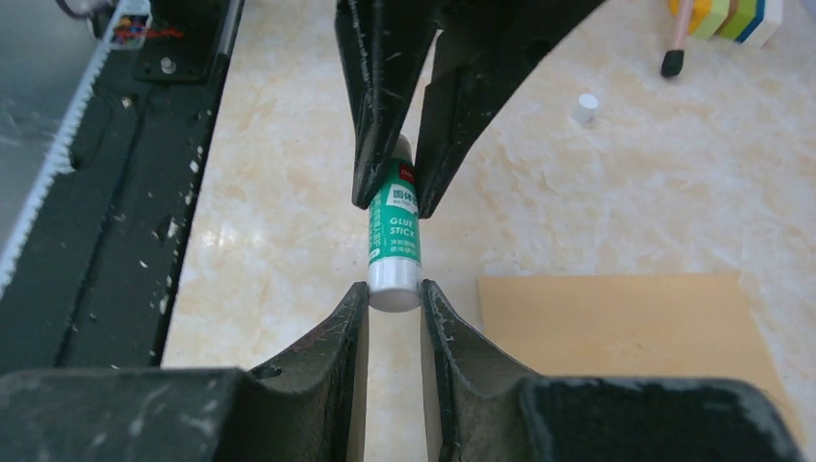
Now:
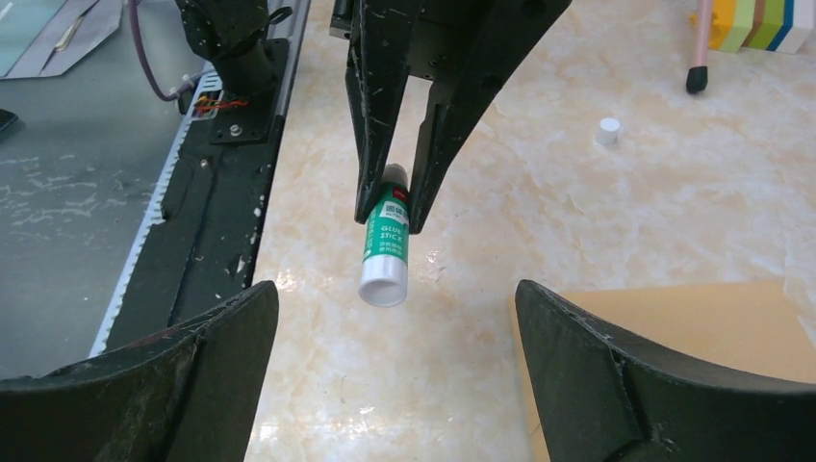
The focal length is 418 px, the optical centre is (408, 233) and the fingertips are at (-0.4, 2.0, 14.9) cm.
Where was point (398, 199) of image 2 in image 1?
[406, 181]
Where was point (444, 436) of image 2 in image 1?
[406, 428]
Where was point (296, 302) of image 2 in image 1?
[241, 275]
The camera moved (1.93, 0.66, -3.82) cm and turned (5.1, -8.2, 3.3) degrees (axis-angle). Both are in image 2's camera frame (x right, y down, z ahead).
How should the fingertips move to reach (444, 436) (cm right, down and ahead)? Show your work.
Match in image 1: (406, 428)
Lens distortion: small
Without the rotation = (406, 428) rotated by (-5.1, 8.2, -3.3) degrees = (481, 476)
Shift in y = 476 - 436 = 40 px
Pixels from centre = 476 - 233 = 243 px
Depth = (focal length * move down - pixels from centre * move ahead) / shift = (418 * 0.66 - 243 * (-3.82)) / 40 = (275.88 - (-928.26)) / 40 = 1204.14 / 40 = 30.1 cm
Right of the camera = (x - centre x) * depth / focal length = (444 - 408) * 30.1 / 418 = 2.6 cm
Down from the camera = (y - centre y) * depth / focal length = (436 - 233) * 30.1 / 418 = 14.6 cm
Offset = (right, down, depth) - fingertips = (2.6, 14.6, 30.1) - (-0.4, 2.0, 14.9) = (3.0, 12.6, 15.2) cm
Would the fingertips close on that exact spot? no
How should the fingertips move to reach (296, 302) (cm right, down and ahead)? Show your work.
Match in image 1: (241, 275)
Lens distortion: small
Without the rotation = (241, 275) rotated by (-5.1, 8.2, -3.3) degrees = (309, 318)
Shift in y = 318 - 302 = 16 px
Pixels from centre = 318 - 233 = 85 px
Depth = (focal length * move down - pixels from centre * move ahead) / shift = (418 * 0.66 - 85 * (-3.82)) / 16 = (275.88 - (-324.7)) / 16 = 600.58 / 16 = 37.5 cm
Right of the camera = (x - centre x) * depth / focal length = (296 - 408) * 37.5 / 418 = -10.0 cm
Down from the camera = (y - centre y) * depth / focal length = (302 - 233) * 37.5 / 418 = 6.2 cm
Offset = (right, down, depth) - fingertips = (-10.0, 6.2, 37.5) - (-0.4, 2.0, 14.9) = (-9.6, 4.2, 22.6) cm
Would the fingertips close on that exact spot? no
